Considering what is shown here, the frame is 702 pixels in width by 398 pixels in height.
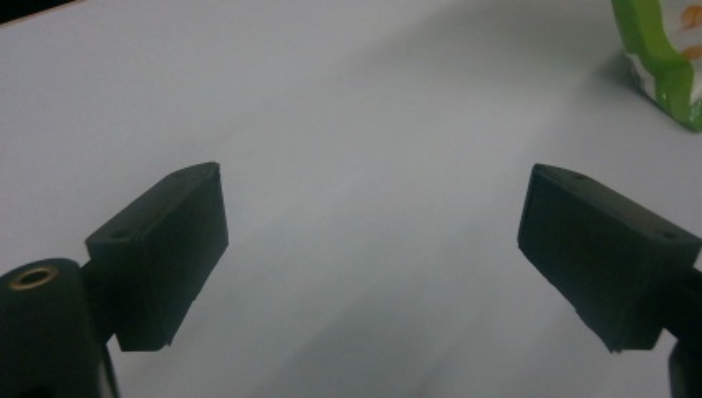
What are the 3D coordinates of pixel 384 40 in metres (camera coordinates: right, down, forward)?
(0.025, -0.116, 0.263)

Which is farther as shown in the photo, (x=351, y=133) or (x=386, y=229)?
(x=351, y=133)

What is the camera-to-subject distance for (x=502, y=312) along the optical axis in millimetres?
127

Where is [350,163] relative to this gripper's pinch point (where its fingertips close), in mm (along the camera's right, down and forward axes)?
(-5, -13, 73)

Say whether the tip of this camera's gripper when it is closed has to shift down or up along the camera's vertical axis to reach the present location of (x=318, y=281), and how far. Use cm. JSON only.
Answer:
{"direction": "down", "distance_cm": 3.6}

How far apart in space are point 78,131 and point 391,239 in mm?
197

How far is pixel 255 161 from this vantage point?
0.185 meters

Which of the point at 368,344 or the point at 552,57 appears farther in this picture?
the point at 552,57

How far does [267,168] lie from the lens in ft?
0.597

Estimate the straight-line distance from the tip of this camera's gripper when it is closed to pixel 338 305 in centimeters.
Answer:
5.1

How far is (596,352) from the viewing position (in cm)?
11.7

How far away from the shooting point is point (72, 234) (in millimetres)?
160

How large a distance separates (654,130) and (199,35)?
31.1 cm

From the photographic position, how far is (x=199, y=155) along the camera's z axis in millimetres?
191

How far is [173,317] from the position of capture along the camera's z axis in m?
0.074

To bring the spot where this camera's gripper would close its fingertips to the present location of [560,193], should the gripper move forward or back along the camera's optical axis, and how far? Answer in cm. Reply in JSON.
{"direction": "back", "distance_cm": 2.7}

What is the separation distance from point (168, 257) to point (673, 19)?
0.244m

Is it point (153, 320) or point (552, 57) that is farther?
point (552, 57)

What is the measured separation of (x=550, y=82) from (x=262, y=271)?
7.86 inches

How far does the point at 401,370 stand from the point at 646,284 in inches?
2.99

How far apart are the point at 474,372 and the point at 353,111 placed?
147 mm

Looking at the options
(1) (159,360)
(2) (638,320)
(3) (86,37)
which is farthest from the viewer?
(3) (86,37)

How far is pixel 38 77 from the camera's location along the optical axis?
256mm

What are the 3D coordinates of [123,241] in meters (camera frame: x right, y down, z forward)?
(-0.040, 0.007, 0.063)

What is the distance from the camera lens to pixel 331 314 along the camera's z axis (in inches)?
5.12

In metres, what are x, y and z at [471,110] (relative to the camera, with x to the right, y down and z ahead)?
(0.068, -0.050, 0.204)

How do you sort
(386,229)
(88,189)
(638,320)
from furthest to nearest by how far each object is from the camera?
(88,189) → (386,229) → (638,320)
